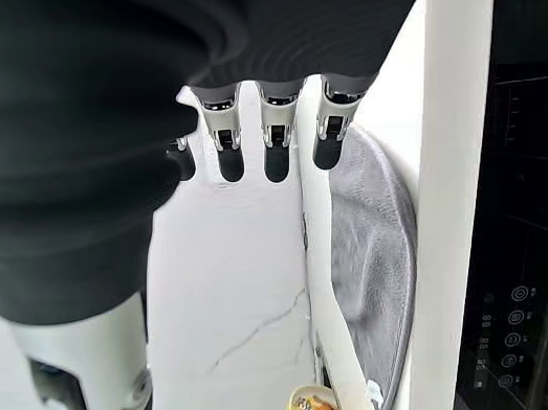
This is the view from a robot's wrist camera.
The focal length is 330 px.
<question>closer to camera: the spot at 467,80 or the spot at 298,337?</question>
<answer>spot at 467,80</answer>
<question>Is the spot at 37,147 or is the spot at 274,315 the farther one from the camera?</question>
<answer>spot at 274,315</answer>
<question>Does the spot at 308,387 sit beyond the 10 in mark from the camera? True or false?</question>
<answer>True.</answer>
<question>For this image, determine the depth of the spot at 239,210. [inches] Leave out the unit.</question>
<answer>29.9</answer>
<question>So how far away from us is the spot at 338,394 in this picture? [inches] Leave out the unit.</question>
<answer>22.9</answer>
